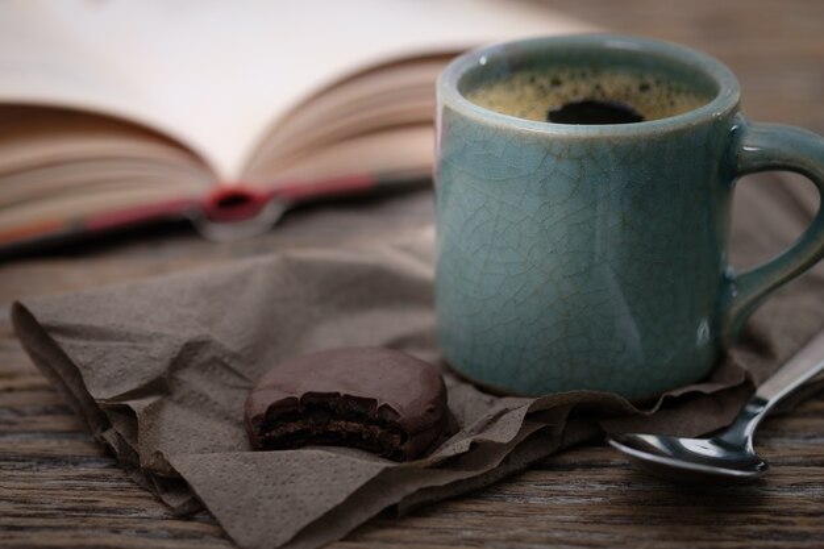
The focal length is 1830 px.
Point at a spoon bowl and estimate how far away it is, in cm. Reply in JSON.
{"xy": [690, 458], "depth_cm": 42.4}
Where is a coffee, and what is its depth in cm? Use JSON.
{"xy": [587, 96], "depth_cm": 49.2}
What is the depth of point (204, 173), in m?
0.584
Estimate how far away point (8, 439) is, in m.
0.461
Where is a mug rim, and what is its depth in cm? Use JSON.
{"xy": [592, 41], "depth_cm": 49.1}
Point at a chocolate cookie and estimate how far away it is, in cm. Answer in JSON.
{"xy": [352, 403], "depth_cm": 43.6}
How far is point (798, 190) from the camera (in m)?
0.586
